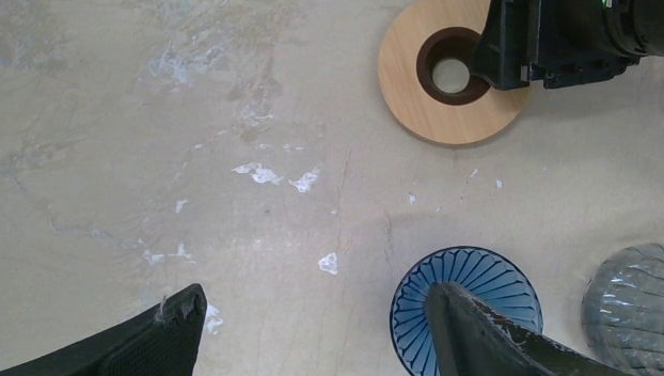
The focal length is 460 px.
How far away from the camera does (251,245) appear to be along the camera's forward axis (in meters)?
0.38

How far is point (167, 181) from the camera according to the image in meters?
0.39

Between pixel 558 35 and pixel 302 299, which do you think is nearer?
pixel 558 35

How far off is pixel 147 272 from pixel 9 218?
132 millimetres

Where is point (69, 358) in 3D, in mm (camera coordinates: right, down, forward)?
(-51, 33, 88)

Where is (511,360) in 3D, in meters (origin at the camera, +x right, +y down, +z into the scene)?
(0.037, 0.035, 0.090)

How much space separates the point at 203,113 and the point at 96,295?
0.18 m

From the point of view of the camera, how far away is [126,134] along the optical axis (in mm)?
400

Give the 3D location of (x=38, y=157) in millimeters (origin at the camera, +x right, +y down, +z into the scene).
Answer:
(-252, -26, 404)

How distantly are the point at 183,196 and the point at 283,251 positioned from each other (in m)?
0.10

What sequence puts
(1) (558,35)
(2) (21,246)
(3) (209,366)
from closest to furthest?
(1) (558,35) < (3) (209,366) < (2) (21,246)

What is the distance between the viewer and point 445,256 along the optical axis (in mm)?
290

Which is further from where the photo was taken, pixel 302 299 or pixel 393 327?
pixel 302 299

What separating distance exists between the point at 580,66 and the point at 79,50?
1.306ft

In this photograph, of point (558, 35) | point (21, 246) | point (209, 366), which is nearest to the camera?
point (558, 35)

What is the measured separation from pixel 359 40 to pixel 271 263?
0.656 ft

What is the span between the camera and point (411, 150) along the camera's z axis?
0.38 metres

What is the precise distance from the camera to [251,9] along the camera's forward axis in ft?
1.33

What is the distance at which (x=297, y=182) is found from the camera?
38.2 centimetres

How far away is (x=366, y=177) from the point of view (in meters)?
0.38

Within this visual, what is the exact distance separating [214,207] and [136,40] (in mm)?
163

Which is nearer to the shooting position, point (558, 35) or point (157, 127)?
point (558, 35)

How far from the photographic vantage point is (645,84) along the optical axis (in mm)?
368
